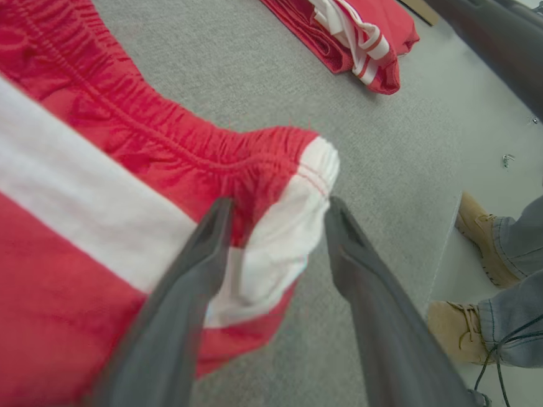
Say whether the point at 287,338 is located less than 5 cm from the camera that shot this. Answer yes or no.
no

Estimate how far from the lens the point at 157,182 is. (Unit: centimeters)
The depth is 11.0 cm.

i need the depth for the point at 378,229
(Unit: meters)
I'd estimate 0.189 m.

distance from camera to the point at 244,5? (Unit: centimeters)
The point at 244,5 sits about 23.4 cm away.

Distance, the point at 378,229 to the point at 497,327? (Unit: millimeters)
That's roughly 504 mm.

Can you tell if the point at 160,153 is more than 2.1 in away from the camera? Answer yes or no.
yes

